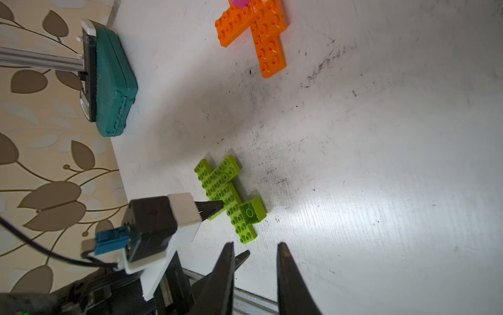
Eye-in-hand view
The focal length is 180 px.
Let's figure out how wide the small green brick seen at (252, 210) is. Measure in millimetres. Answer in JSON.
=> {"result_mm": 38}
